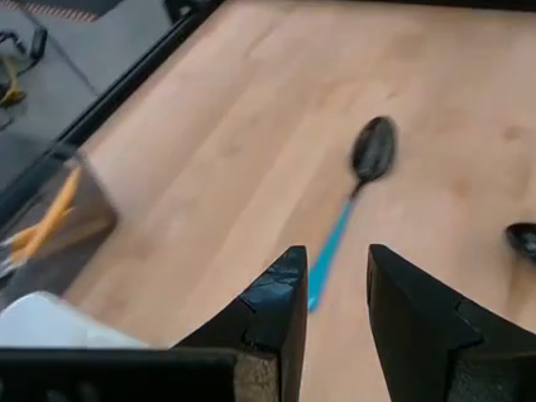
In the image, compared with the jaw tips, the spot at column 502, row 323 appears lower.
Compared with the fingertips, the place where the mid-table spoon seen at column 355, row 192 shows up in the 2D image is higher.
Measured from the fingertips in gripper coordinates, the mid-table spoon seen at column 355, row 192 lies 2 in right, 3 in down and 11 in forward.
